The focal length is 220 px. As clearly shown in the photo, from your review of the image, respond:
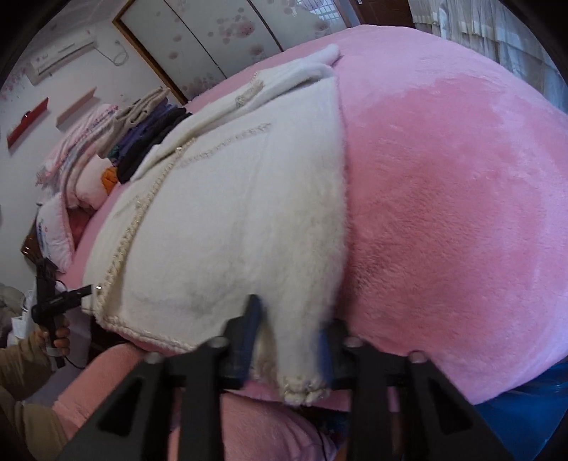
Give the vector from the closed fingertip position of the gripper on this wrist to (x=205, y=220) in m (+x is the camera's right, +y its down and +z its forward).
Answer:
(-0.062, -0.055, 0.028)

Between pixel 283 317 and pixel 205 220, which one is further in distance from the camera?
pixel 205 220

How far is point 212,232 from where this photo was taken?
146 mm

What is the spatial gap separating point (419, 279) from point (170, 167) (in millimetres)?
340

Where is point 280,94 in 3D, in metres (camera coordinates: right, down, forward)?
(-0.007, -0.224, 0.269)

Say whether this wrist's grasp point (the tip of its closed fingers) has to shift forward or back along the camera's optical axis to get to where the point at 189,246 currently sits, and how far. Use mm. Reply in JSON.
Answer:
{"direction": "forward", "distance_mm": 23}

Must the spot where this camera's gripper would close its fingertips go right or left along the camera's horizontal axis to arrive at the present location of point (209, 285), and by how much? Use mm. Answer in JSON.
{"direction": "left", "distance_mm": 48}

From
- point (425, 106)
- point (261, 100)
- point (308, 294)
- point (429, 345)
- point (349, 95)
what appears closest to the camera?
point (429, 345)

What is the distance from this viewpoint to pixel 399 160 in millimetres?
108

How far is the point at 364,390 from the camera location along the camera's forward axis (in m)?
0.050

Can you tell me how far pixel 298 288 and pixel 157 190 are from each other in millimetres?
260

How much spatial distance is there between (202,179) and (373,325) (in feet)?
0.632

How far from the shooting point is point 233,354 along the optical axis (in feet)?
0.233

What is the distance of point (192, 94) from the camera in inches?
80.38

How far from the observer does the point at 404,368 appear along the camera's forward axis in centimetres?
6.0

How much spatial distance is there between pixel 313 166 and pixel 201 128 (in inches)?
12.13

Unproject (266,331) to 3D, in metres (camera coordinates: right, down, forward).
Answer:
(-0.009, 0.042, 0.099)

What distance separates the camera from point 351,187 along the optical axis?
11.6cm

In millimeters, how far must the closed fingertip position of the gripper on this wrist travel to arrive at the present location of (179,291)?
77

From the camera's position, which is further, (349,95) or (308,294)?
(349,95)

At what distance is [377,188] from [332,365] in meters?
0.090

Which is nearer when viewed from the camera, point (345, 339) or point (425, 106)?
point (345, 339)

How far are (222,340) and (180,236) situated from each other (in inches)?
4.62

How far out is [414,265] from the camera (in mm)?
80

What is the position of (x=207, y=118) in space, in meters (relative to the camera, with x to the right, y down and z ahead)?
(-0.141, -0.228, 0.328)

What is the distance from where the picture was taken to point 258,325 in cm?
9.1

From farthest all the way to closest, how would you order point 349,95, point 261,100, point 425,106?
point 261,100
point 349,95
point 425,106
